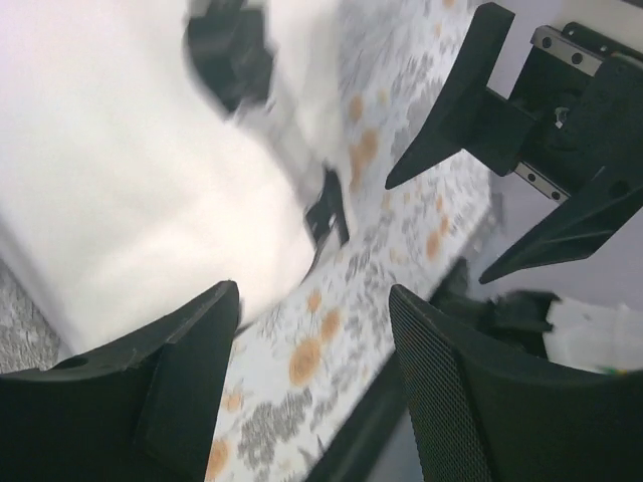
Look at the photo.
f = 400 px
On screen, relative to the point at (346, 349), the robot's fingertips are higher.
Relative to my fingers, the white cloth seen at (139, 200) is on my left.
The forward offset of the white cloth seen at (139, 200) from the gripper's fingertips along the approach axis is 6 cm.
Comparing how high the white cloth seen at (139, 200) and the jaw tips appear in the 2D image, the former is higher.
